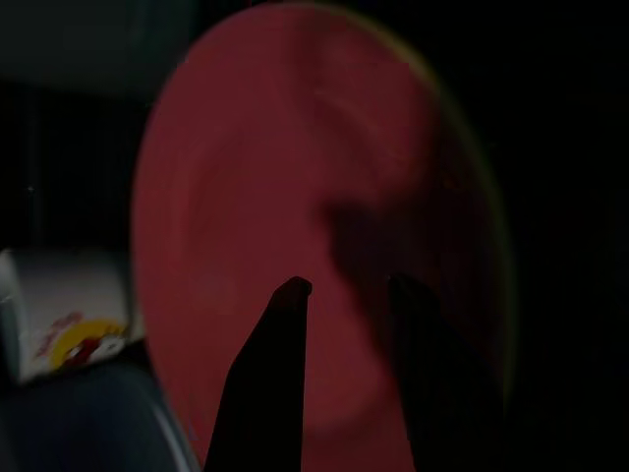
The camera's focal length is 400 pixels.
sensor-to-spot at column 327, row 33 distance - 0.118 metres
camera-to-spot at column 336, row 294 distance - 0.148 metres
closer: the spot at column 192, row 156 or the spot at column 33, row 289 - the spot at column 192, row 156
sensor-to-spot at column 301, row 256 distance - 0.160 metres
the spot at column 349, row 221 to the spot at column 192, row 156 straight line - 0.093 metres
